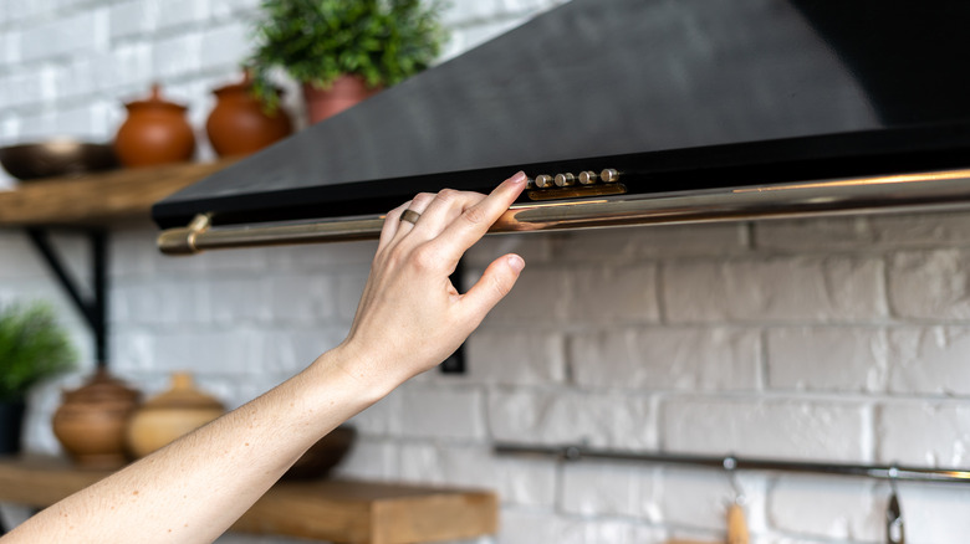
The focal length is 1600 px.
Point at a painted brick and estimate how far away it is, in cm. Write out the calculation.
Location: (775, 288)
Edges: (663, 293), (882, 288)
Span in the image = sqrt((882 - 663)**2 + (293 - 288)**2) = 219 px
True span ~ 24.6 cm
Depth = focal length * true span / span in the image = 1600 * 24.6 / 219 = 179.7 cm
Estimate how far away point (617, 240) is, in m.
1.899
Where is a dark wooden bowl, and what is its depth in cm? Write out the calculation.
Location: (323, 455)
Edges: (284, 478), (356, 430)
Span in the image = sqrt((356 - 284)**2 + (478 - 430)**2) = 87 px
True span ~ 11.1 cm
Depth = focal length * true span / span in the image = 1600 * 11.1 / 87 = 204.1 cm
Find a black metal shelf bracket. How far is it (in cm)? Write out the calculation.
Location: (72, 287)
Edges: (45, 229), (107, 364)
Span in the image = sqrt((107 - 45)**2 + (364 - 229)**2) = 149 px
True span ~ 22.3 cm
Depth = focal length * true span / span in the image = 1600 * 22.3 / 149 = 239.5 cm
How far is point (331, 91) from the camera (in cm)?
192.3
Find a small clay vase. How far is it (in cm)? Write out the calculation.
Location: (170, 415)
Edges: (128, 442), (205, 394)
Span in the image = sqrt((205 - 128)**2 + (442 - 394)**2) = 91 px
True span ~ 12.0 cm
Depth = focal length * true span / span in the image = 1600 * 12.0 / 91 = 211.0 cm
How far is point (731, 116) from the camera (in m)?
1.348
